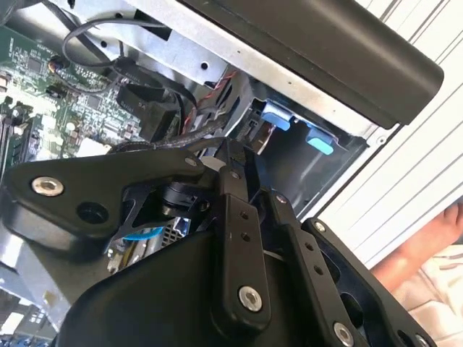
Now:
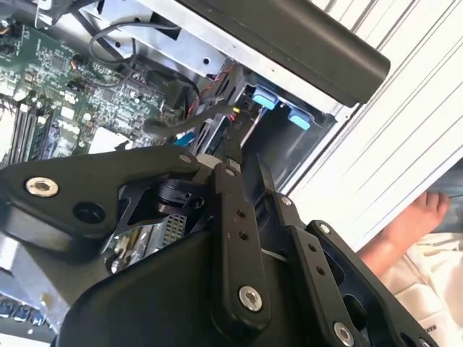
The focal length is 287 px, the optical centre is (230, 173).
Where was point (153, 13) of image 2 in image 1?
[137, 10]
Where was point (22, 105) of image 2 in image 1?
out of view
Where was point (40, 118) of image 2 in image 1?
[16, 129]
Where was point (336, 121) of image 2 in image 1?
[367, 146]
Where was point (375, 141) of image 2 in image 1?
[395, 152]
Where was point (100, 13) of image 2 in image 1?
[72, 7]
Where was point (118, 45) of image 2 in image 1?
[104, 45]
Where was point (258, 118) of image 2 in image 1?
[268, 139]
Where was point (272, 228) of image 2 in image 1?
on the gripper
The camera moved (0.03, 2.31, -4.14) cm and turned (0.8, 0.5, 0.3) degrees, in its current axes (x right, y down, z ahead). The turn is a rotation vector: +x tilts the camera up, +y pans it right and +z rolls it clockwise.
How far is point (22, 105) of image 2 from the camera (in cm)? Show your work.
In image 1: out of view, so can't triangulate
Estimated depth: about 31.5 cm
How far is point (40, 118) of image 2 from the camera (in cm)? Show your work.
In image 1: (16, 129)
Lens distortion: small
With the camera's turn undone = (16, 129) rotated by (-0.8, -0.5, -0.3) degrees = (12, 134)
Shift in x = 12 - 40 = -28 px
Pixels from centre = 12 - 230 = -218 px
Depth = (focal length * move right - pixels from centre * move ahead) / shift = (287 * 0.03 - (-218) * (-4.14)) / (-28) = (8.61 - 902.52) / (-28) = -893.91 / (-28) = 31.9 cm
